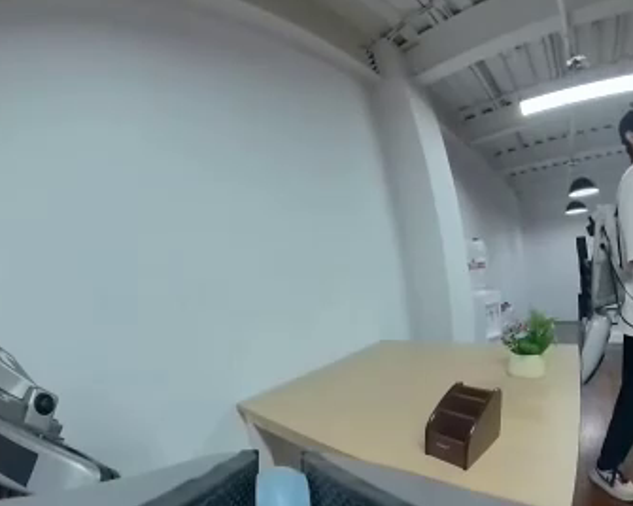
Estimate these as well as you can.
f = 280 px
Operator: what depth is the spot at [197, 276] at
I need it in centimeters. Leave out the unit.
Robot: 89.7
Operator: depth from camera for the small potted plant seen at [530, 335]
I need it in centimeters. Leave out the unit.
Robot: 70.3
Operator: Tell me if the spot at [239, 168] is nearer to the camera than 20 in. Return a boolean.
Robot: false
